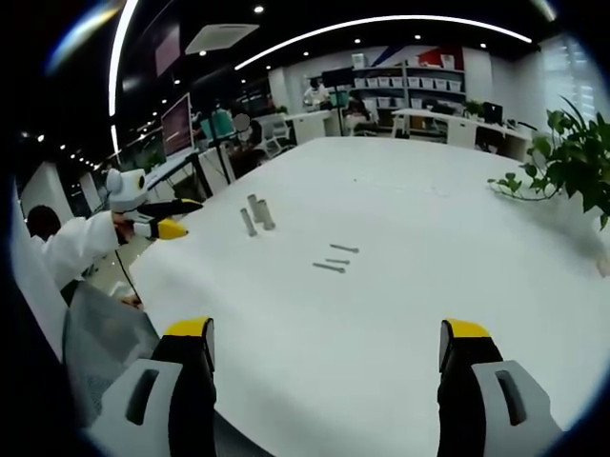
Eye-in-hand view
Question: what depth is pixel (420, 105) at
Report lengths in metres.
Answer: 3.576 metres

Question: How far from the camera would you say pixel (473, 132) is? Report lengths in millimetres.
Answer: 1749 millimetres

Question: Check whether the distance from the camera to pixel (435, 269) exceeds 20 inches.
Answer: Nope

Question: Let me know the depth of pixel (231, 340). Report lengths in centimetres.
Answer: 22.6 centimetres

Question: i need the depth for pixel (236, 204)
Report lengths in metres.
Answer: 0.563 metres

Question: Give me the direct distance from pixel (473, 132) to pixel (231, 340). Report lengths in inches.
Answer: 115.8 inches

